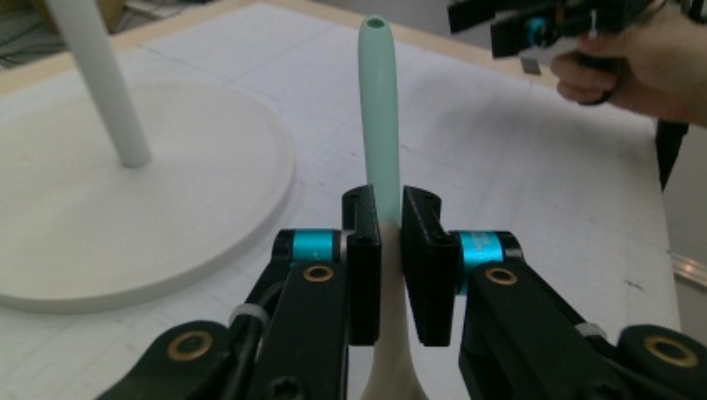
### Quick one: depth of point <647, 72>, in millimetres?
Around 243 mm.

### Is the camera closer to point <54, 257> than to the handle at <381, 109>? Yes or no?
No.

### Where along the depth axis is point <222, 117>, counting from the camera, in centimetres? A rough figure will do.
Roughly 28 cm from the viewpoint.

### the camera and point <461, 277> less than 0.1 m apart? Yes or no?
Yes.

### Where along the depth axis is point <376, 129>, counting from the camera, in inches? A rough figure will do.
The depth is 4 in.

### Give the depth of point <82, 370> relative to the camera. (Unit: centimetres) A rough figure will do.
15 cm from the camera.

